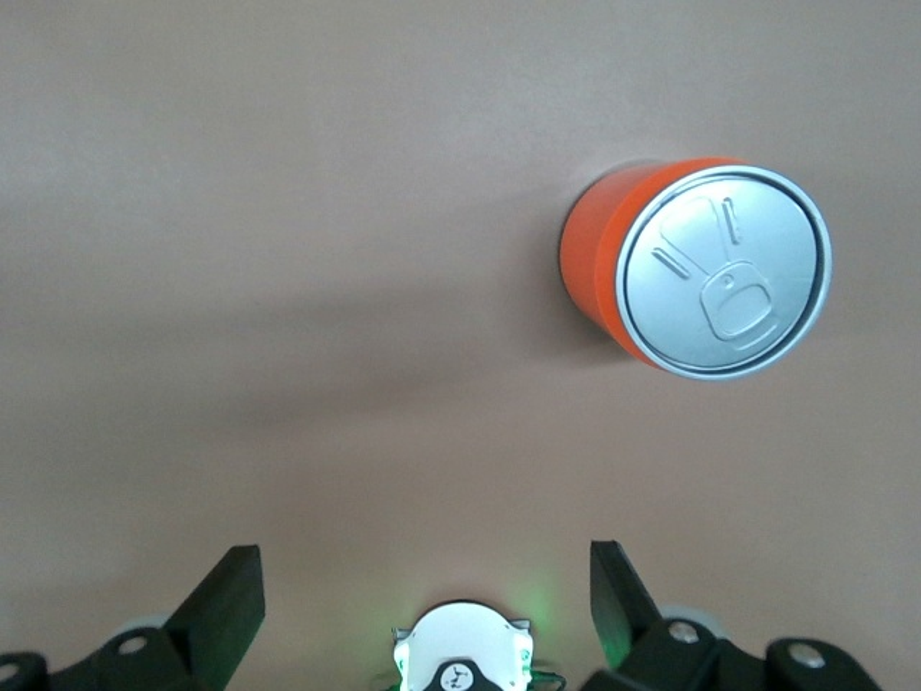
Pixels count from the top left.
Before the grasp: does the grey lid fit within a 0.2 m grip aperture?
Answer: Yep.
